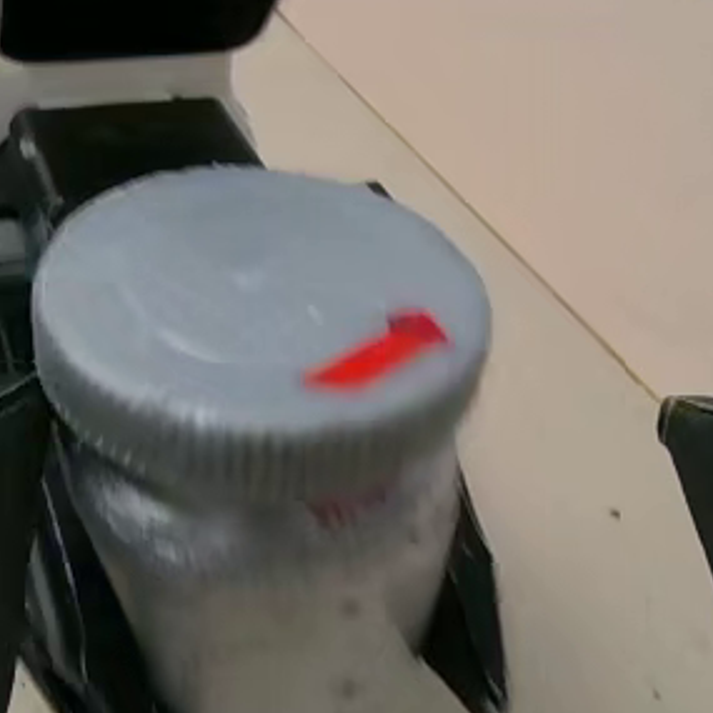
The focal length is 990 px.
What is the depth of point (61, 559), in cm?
11.2
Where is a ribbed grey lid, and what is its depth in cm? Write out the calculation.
Location: (258, 333)
Endpoints: (32, 299), (480, 365)
Span in the image = √((480 − 32)² + (365 − 299)²) = 453 px
Actual span ≈ 4.4 cm
Depth = focal length × actual span ÷ span in the image = 990 × 4.4 ÷ 453 = 9.6 cm
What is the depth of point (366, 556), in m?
0.098
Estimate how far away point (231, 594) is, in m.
0.097
